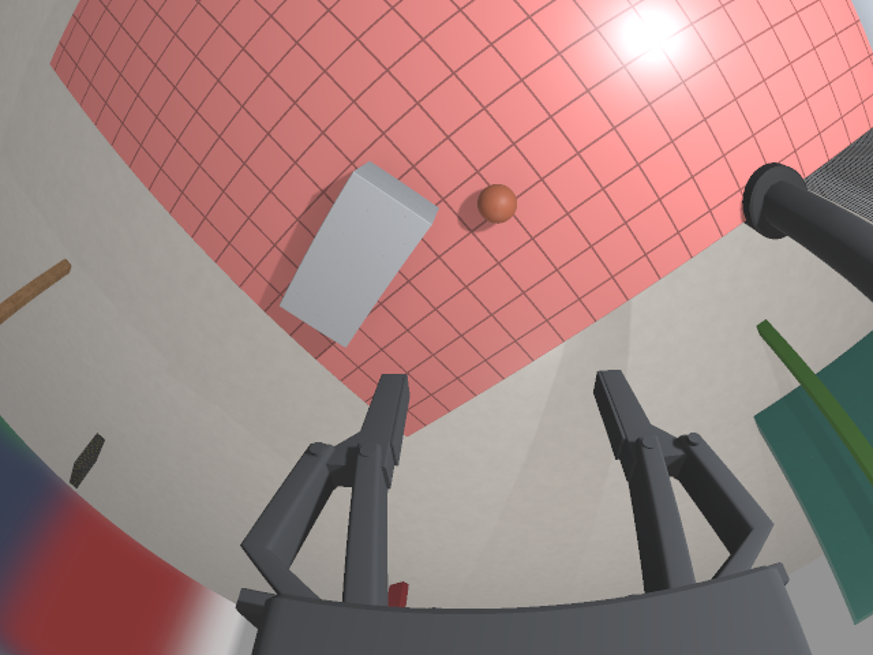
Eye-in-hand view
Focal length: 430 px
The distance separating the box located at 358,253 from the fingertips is 11.7 inches.
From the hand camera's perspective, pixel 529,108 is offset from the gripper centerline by 3.2 inches up.
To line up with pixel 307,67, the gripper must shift left.
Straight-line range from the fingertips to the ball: 11.0 inches.
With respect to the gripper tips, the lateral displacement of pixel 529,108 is 1.8 inches to the right.
